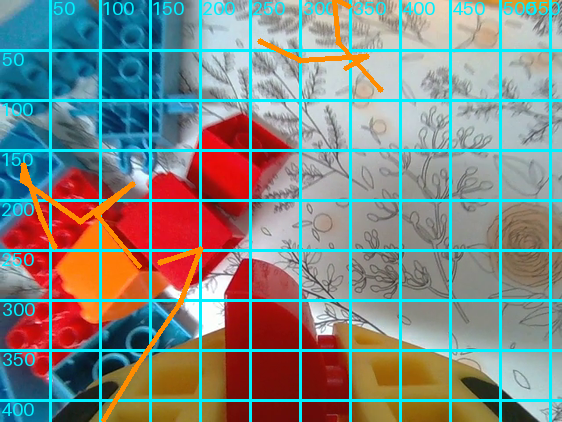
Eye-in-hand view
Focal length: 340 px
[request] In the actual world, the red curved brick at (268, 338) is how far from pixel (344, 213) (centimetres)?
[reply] 10.7
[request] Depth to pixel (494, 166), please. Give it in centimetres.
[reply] 16.4
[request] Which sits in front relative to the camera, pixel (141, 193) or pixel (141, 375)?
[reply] pixel (141, 375)
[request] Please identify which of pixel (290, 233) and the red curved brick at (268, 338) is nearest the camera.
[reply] red curved brick at (268, 338)
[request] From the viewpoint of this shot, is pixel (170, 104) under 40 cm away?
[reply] Yes.
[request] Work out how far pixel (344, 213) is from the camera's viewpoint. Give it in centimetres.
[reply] 16.6
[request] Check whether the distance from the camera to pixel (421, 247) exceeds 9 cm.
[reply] Yes.
